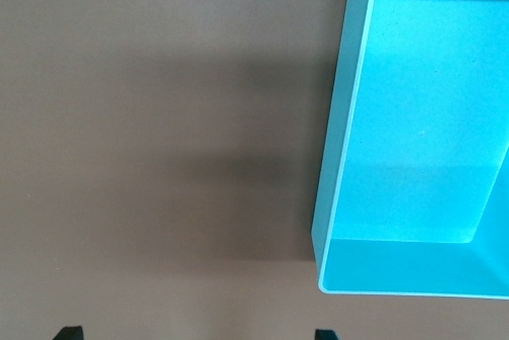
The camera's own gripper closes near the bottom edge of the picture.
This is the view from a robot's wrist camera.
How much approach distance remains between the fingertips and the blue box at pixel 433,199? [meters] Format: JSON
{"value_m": 0.338}
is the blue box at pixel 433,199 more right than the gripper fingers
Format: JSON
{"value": true}
